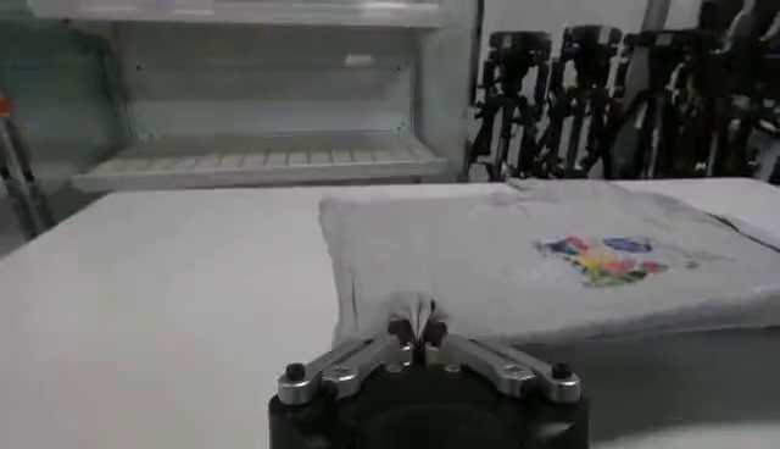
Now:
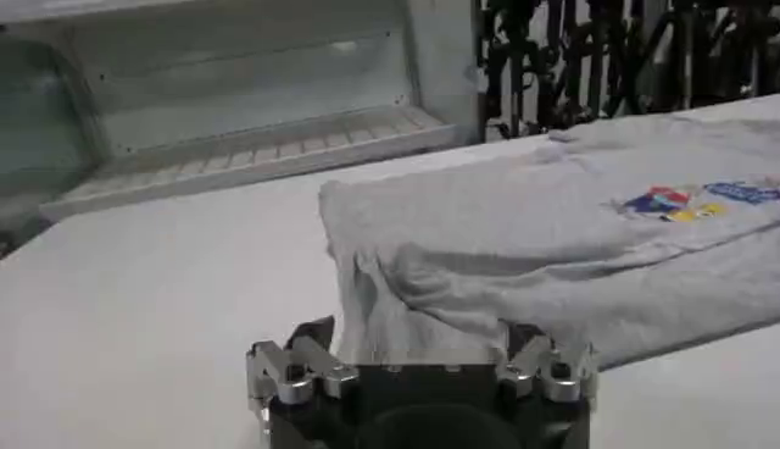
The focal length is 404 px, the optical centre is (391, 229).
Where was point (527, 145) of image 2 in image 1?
[491, 189]
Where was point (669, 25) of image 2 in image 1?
[644, 101]
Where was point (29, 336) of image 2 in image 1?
[101, 278]
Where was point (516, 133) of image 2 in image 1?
[498, 174]
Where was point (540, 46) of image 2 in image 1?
[529, 102]
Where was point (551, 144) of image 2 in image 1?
[508, 191]
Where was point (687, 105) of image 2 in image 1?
[651, 172]
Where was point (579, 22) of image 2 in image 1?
[565, 86]
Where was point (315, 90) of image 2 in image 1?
[327, 108]
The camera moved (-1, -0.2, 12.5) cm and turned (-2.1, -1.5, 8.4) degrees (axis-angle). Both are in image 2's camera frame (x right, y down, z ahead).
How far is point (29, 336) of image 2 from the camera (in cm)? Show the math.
In image 1: (101, 278)
Lens distortion: small
With the camera's turn undone = (101, 278) rotated by (2.1, 1.5, -8.4) degrees = (127, 302)
Shift in x = 127 - 29 = 98 px
Pixels from centre = 127 - 391 = -264 px
Depth = (focal length * move right - pixels from centre * move ahead) / shift = (404 * (-1) - (-264) * 12.5) / 98 = (-404 - (-3300)) / 98 = 2896 / 98 = 29.6 cm
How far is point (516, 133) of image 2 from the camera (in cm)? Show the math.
In image 1: (498, 174)
Lens distortion: small
With the camera's turn undone = (498, 174) rotated by (2.1, 1.5, -8.4) degrees = (500, 142)
Shift in x = 500 - 516 = -16 px
Pixels from centre = 500 - 391 = 109 px
Depth = (focal length * move right - pixels from centre * move ahead) / shift = (404 * (-1) - 109 * 12.5) / (-16) = (-404 - 1362.5) / (-16) = -1766.5 / (-16) = 110.4 cm
